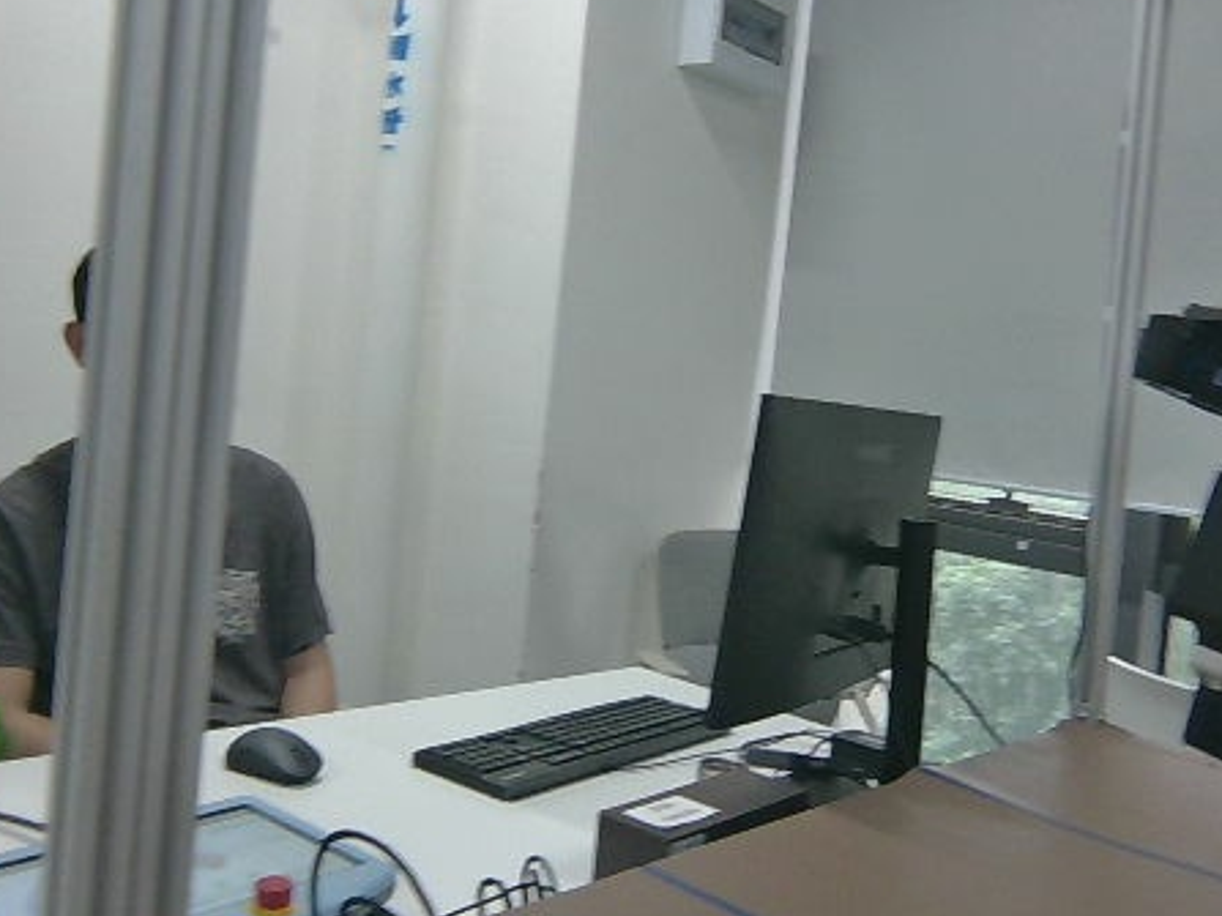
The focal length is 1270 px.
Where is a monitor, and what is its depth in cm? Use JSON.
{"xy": [829, 583], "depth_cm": 130.3}
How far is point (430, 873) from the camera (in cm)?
107.4
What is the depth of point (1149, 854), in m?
1.05
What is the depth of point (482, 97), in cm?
258.1
